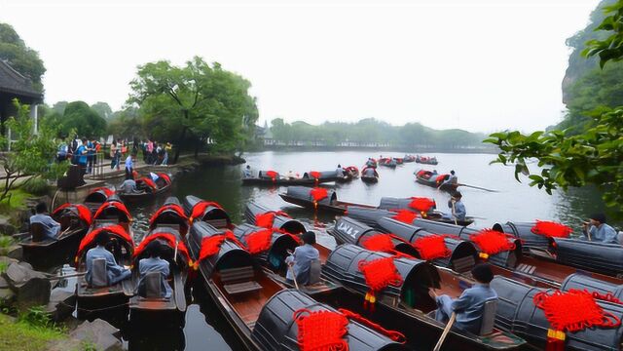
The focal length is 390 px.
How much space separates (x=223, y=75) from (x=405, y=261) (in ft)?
114

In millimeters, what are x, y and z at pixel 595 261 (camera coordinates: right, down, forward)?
(7857, 2385, 10828)

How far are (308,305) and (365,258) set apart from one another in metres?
3.16

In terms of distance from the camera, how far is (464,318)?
6.88 meters

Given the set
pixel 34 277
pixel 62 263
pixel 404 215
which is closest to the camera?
pixel 34 277

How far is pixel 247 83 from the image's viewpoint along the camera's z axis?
61.5 m

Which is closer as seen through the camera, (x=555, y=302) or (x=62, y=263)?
(x=555, y=302)

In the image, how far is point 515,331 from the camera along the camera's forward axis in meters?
7.16

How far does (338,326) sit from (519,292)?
4012 mm

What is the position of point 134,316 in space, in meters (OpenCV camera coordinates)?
(-3.56, 2.83, 7.87)

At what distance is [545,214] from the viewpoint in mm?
25516

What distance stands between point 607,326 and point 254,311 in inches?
254

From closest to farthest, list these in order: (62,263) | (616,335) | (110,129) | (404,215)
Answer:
(616,335) < (62,263) < (404,215) < (110,129)

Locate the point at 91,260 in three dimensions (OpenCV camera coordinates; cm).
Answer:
(-483, 186, 856)

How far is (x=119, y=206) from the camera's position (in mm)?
14539

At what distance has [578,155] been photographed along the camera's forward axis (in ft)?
8.59

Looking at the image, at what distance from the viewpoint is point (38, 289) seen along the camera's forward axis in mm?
7711

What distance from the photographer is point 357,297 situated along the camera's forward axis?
9031 mm

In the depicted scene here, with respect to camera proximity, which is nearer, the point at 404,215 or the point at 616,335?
the point at 616,335

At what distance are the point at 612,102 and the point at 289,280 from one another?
47294 millimetres

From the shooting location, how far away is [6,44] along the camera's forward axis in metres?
42.0

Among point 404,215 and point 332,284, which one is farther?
point 404,215

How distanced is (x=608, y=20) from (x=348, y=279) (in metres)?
7.64
